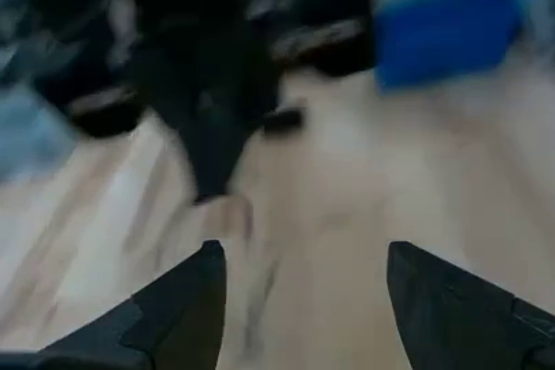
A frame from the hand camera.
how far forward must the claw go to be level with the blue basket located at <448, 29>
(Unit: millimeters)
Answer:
351
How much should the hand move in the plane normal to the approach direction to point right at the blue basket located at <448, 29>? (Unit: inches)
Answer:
right by 6.3, up by 1.9
